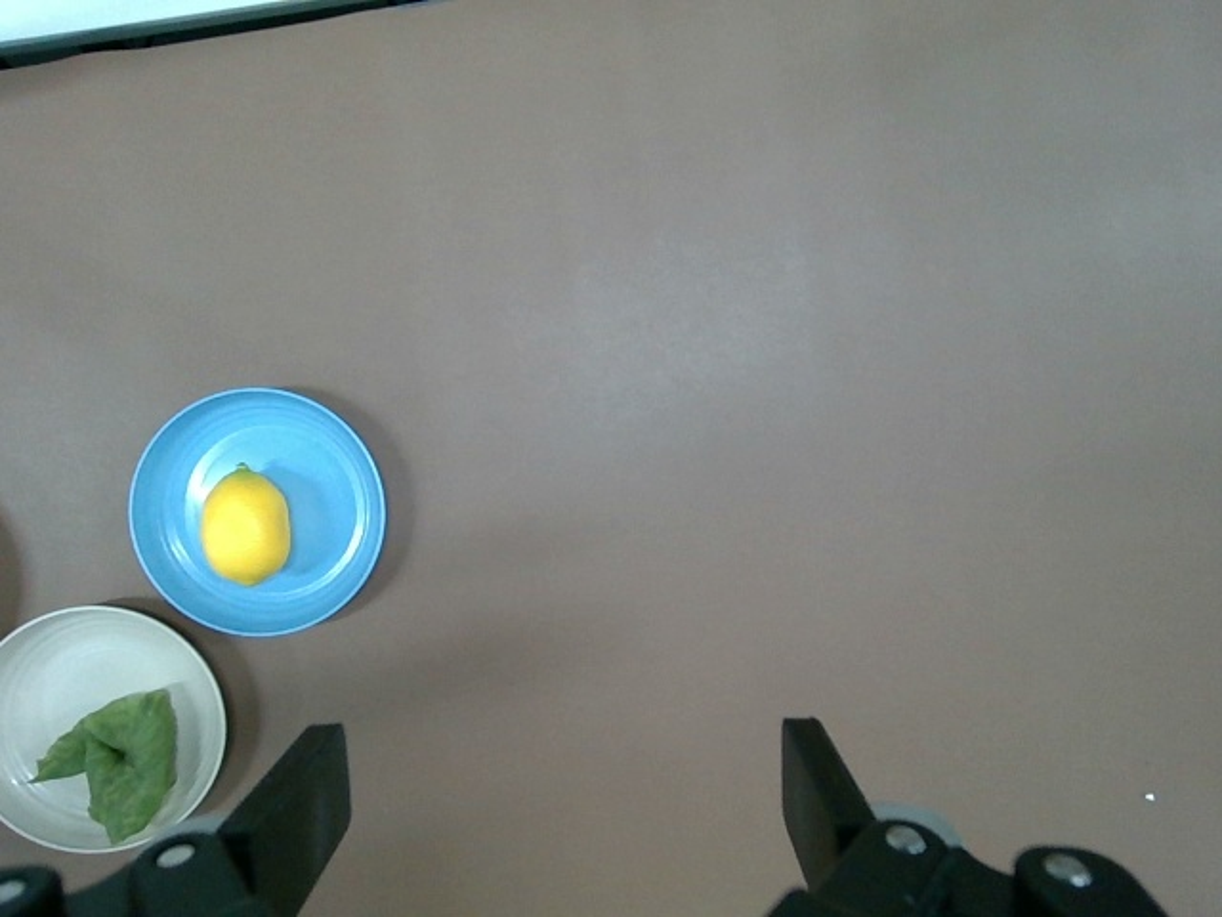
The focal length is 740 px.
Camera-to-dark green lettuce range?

about 58.8 cm

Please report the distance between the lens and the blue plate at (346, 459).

about 60.2 cm

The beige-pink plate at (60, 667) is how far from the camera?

about 59.7 cm

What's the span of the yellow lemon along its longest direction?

about 9.1 cm

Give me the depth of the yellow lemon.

about 54.7 cm

